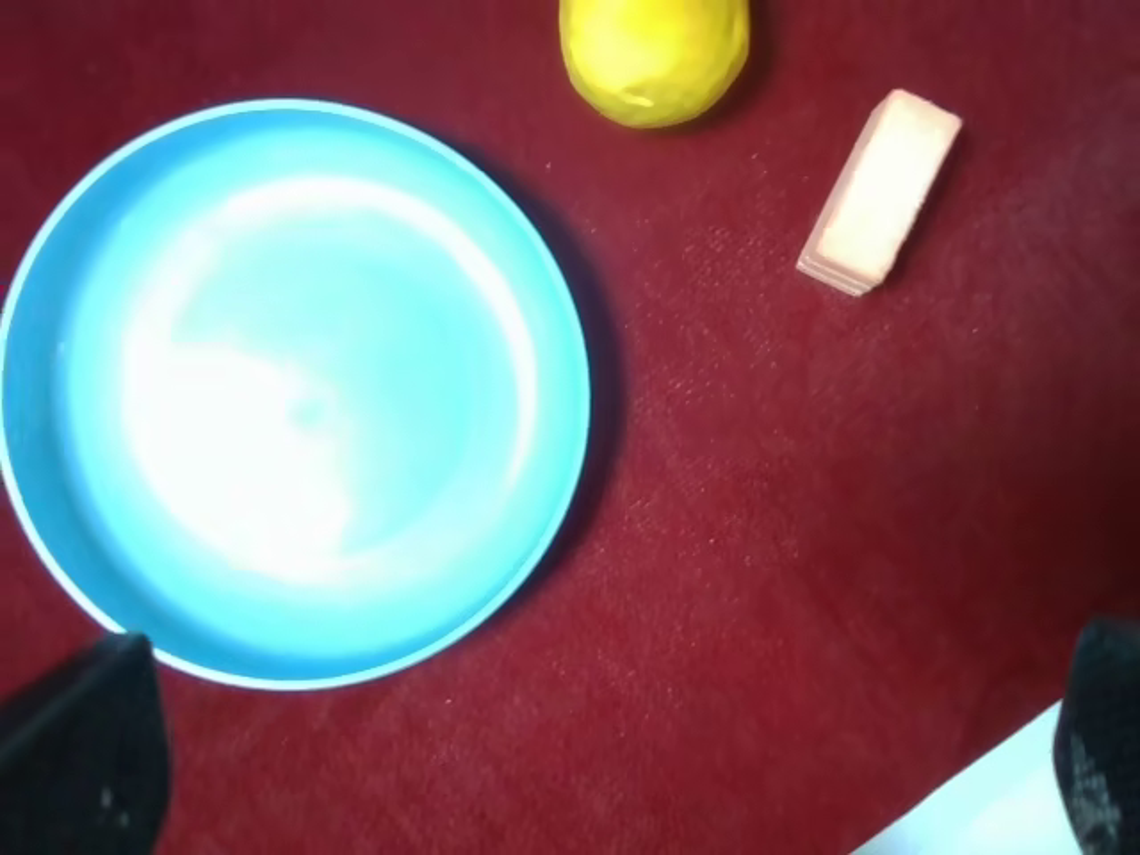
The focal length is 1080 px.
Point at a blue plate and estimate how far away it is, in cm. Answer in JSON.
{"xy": [294, 382], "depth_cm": 41.4}
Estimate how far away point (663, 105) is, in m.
0.381
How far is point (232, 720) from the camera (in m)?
0.418
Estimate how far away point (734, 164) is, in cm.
41.5
